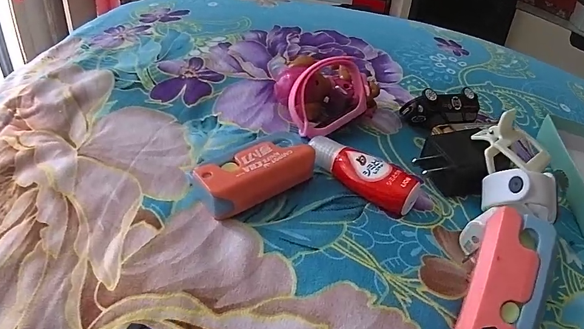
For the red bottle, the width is 24 mm.
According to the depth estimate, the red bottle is 213 mm from the camera.
